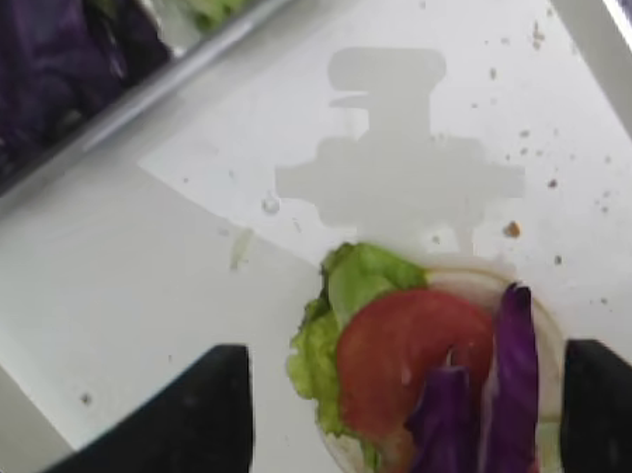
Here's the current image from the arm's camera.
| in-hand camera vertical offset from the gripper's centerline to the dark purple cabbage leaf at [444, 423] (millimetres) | down 61 |
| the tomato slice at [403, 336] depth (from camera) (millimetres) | 217 |
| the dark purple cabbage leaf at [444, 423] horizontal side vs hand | right |
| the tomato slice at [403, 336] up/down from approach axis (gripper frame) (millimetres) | down 40 |
